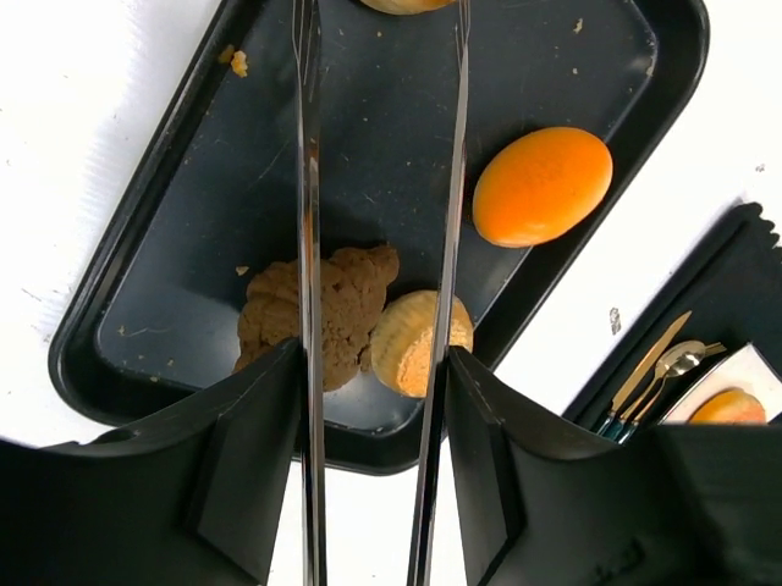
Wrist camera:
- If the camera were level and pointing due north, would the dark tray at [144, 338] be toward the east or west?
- west
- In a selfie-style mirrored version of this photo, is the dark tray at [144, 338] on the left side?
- no
